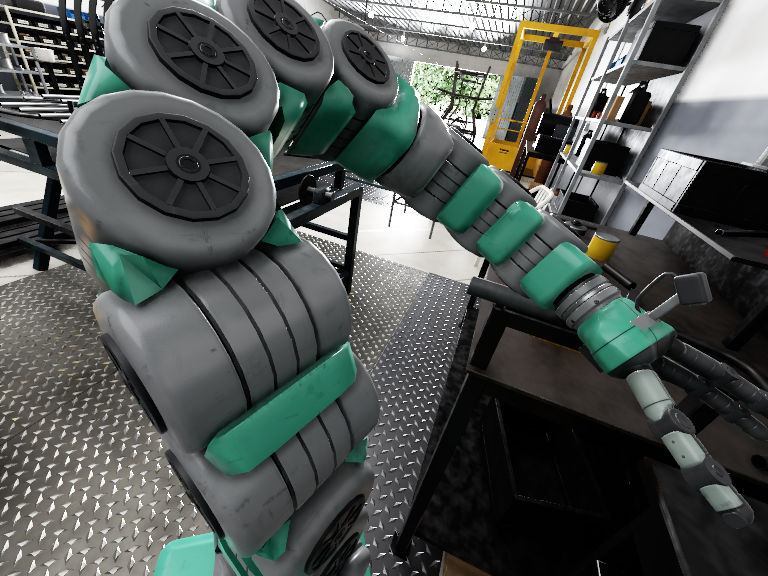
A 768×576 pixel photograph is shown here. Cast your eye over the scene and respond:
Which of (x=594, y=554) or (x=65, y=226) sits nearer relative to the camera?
(x=594, y=554)

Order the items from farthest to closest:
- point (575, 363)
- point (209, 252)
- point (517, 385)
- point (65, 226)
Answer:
point (65, 226), point (575, 363), point (517, 385), point (209, 252)

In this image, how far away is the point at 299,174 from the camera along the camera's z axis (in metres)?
1.589

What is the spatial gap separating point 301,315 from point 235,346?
3.7 cm

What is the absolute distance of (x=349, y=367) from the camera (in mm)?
201

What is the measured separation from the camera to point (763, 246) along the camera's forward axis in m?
0.897

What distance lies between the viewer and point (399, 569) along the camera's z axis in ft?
3.629

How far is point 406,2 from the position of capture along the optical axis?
9.706m

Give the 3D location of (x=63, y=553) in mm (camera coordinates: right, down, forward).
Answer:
(-1004, 832, 1007)

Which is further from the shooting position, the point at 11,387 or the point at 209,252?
the point at 11,387

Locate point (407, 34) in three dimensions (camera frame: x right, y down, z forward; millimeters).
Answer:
(994, -10721, 13598)

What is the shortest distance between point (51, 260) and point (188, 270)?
9.980 feet

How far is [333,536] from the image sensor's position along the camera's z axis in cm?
22.9

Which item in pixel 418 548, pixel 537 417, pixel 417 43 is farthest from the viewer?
pixel 417 43

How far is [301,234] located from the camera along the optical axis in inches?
125.92

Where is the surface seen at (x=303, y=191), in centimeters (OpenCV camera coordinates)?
(-40.5, -48.5, 161.6)

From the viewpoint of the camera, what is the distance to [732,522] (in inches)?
8.18

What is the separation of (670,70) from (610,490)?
258.5 cm

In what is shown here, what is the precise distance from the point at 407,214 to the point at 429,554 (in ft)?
11.903

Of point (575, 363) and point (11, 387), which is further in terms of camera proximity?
point (11, 387)

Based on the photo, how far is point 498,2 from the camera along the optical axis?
809.6 centimetres

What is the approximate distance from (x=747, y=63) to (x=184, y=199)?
253.3cm

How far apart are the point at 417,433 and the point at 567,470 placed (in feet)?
2.067
